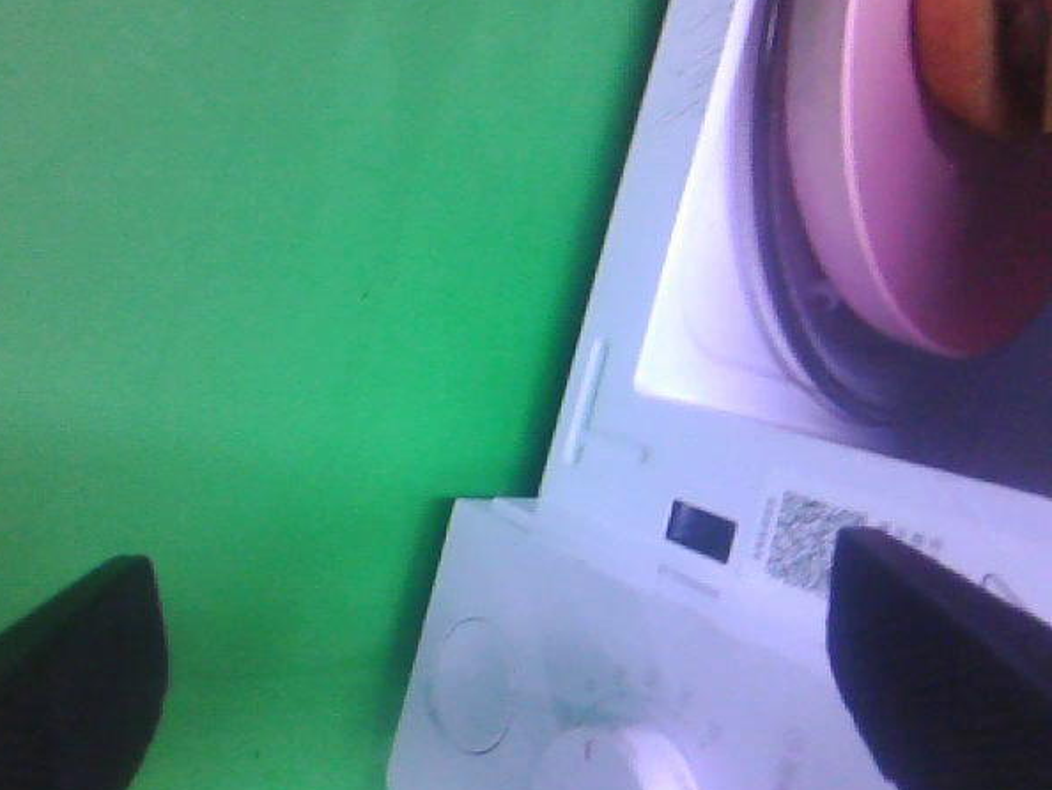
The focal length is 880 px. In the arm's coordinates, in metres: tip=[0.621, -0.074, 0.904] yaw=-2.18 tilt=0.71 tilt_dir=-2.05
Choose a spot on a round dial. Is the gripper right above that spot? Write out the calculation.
Round dial: pixel (617, 783)
Spot straight below the gripper: (123, 386)
Gap right in the picture ~ 0.054 m
Gap up in the picture ~ -0.072 m
Picture right, in the arm's axes = (cos(yaw), sin(yaw)) = (cos(-2.18), sin(-2.18)) = (-0.572, -0.820)
Picture up, in the arm's axes = (-sin(yaw), cos(yaw)) = (0.820, -0.572)
Move = gap right * picture right + gap up * picture up = 0.054 * (-0.572, -0.820) + (-0.072) * (0.820, -0.572) = (-0.090, -0.003) m
New position = tip + move = (0.621, -0.074) + (-0.090, -0.003) = (0.531, -0.077) m
Length of the move = sqrt((-0.090)**2 + (-0.003)**2) = 0.090 m
Lined up (within 0.02 m)? 0.090 >= 0.02, so no
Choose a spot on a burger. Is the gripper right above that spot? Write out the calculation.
Burger: pixel (982, 52)
Spot straight below the gripper: (123, 386)
Gap right in the picture ~ 0.253 m
Gap up in the picture ~ 0.085 m
Picture right, in the arm's axes = (cos(yaw), sin(yaw)) = (cos(-2.18), sin(-2.18)) = (-0.572, -0.820)
Picture up, in the arm's axes = (-sin(yaw), cos(yaw)) = (0.820, -0.572)
Move = gap right * picture right + gap up * picture up = 0.253 * (-0.572, -0.820) + 0.085 * (0.820, -0.572) = (-0.075, -0.256) m
New position = tip + move = (0.621, -0.074) + (-0.075, -0.256) = (0.546, -0.330) m
Length of the move = sqrt((-0.075)**2 + (-0.256)**2) = 0.267 m
Lined up (within 0.02 m)? 0.267 >= 0.02, so no
